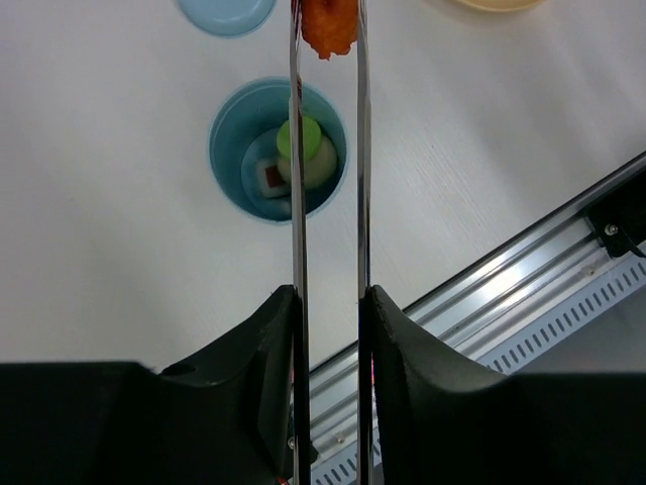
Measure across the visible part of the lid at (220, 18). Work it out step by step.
Actual size ≈ 8.0 cm
Edge pixels: (189, 18), (265, 18)
Size in the image = 265 - 189 = 76 px
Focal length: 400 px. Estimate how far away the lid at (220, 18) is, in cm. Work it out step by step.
Depth = focal length * actual size / size in the image = 400 * 8.0 / 76 = 42.1 cm
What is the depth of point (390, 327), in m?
0.10
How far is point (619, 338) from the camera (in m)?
0.47
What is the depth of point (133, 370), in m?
0.04
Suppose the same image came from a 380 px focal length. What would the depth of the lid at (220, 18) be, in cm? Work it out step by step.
Depth = focal length * actual size / size in the image = 380 * 8.0 / 76 = 40.0 cm
